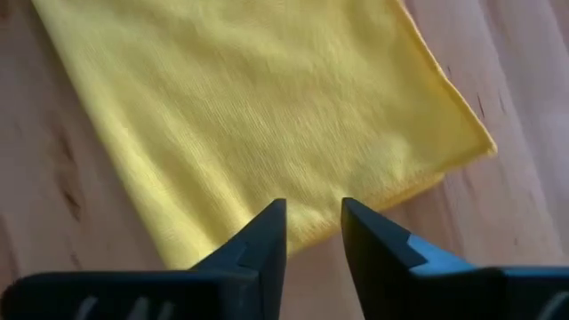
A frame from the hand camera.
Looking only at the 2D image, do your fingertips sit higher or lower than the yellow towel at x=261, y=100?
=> The fingertips are lower in the 2D image.
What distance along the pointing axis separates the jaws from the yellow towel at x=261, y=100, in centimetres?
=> About 7.9 centimetres.
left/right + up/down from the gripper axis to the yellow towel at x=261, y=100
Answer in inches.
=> Shift 1.0 inches left and 1.1 inches up.
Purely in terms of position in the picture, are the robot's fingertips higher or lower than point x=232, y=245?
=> The robot's fingertips are higher in the picture.
